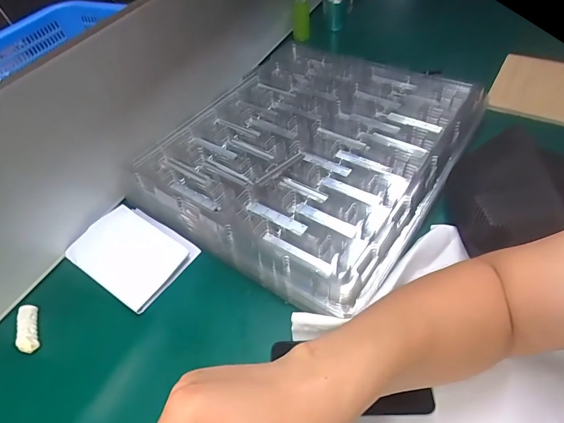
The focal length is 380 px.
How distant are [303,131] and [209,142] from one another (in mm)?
145

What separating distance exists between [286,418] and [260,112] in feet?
1.673

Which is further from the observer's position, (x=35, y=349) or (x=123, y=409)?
(x=35, y=349)

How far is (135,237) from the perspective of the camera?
19.99 inches

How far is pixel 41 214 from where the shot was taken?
57.1 centimetres

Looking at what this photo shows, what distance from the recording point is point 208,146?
57.2 centimetres

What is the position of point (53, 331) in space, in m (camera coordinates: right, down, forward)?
(-0.268, 0.140, 0.439)

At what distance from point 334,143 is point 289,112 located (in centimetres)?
10.4

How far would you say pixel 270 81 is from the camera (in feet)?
2.216

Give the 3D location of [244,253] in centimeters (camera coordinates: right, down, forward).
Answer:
(-4.4, 4.9, 43.9)

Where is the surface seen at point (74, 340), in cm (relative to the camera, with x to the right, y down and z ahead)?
(-24.0, 14.9, 43.4)

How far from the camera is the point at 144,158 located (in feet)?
1.826

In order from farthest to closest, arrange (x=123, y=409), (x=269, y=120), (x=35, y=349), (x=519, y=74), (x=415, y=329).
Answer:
(x=519, y=74) → (x=269, y=120) → (x=35, y=349) → (x=123, y=409) → (x=415, y=329)

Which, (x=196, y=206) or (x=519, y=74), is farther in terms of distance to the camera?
(x=519, y=74)

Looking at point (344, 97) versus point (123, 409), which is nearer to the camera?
point (123, 409)

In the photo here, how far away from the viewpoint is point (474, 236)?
0.437m

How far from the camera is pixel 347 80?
2.156 ft

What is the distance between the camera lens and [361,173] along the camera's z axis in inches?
19.84

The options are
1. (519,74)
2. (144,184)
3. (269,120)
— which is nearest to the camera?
(144,184)

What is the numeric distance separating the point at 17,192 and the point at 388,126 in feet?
1.843

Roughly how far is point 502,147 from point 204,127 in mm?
440

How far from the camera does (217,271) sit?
475 millimetres

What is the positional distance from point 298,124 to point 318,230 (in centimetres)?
21.3
